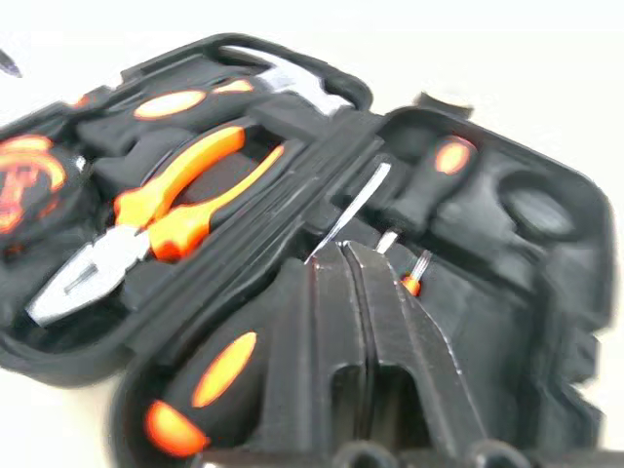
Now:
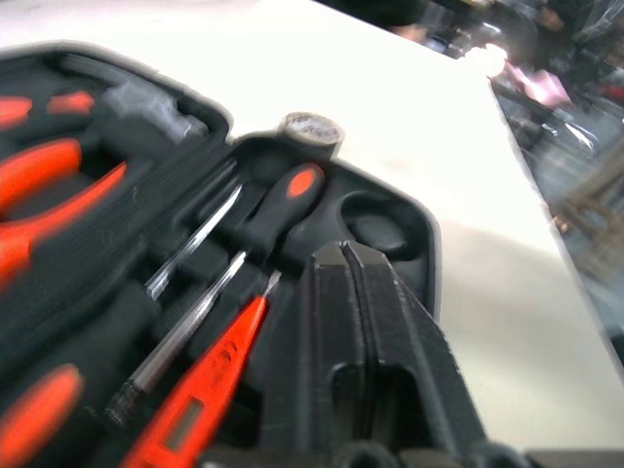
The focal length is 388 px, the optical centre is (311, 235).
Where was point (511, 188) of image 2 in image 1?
out of view
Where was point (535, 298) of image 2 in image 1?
out of view
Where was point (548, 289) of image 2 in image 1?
out of view
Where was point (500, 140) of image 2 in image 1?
out of view
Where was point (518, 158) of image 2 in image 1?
out of view
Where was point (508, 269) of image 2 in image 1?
out of view
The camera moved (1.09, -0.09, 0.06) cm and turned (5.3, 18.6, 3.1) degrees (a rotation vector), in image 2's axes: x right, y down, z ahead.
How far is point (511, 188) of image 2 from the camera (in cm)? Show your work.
Match in image 1: out of view, so can't triangulate
Estimated depth ≈ 38.1 cm
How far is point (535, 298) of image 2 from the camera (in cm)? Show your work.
Match in image 1: out of view, so can't triangulate
Estimated depth ≈ 27.1 cm
